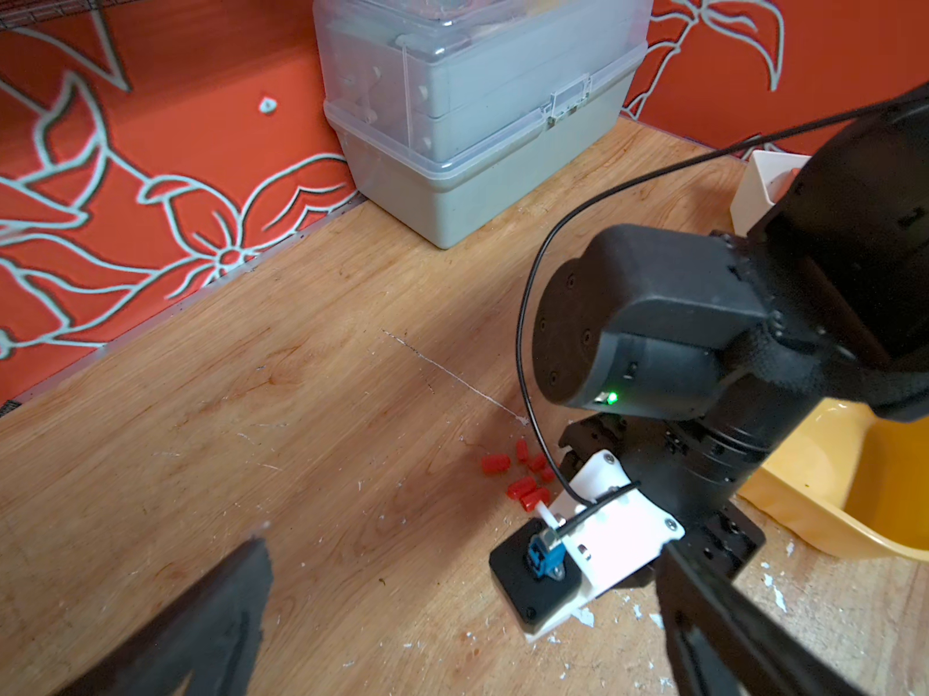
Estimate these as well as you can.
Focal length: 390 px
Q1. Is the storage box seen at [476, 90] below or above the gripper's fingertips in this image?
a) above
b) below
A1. a)

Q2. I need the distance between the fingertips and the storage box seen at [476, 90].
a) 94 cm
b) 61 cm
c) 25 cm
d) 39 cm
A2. d)

